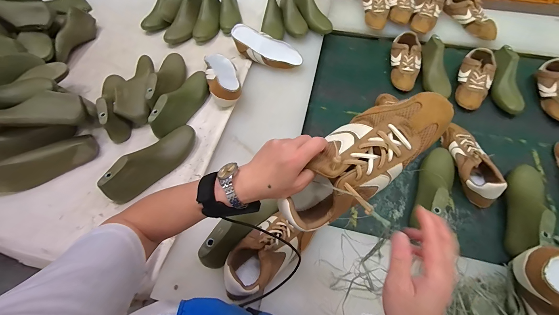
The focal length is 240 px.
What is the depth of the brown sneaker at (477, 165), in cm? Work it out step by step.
Edge pixels: (444, 131), (495, 200)
Physical size across the view ≈ 24.5 cm
Apparent size = √((495 − 444)² + (200 − 131)²) = 86 px
Distance from the camera = focal length × physical size ÷ apparent size = 240 × 24.5 ÷ 86 = 68.4 cm
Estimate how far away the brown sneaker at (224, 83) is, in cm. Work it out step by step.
Edge pixels: (216, 53), (230, 106)
Physical size across the view ≈ 18.1 cm
Apparent size = √((230 − 216)² + (106 − 53)²) = 55 px
Distance from the camera = focal length × physical size ÷ apparent size = 240 × 18.1 ÷ 55 = 79.0 cm
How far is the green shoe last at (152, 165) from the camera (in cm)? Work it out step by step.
Edge pixels: (104, 194), (194, 129)
Physical size across the view ≈ 29.6 cm
Apparent size = √((194 − 104)² + (194 − 129)²) = 111 px
Distance from the camera = focal length × physical size ÷ apparent size = 240 × 29.6 ÷ 111 = 64.0 cm
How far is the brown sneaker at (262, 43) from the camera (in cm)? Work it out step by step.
Edge pixels: (230, 34), (301, 64)
Physical size across the view ≈ 27.7 cm
Apparent size = √((301 − 230)² + (64 − 34)²) = 77 px
Distance from the camera = focal length × physical size ÷ apparent size = 240 × 27.7 ÷ 77 = 86.3 cm
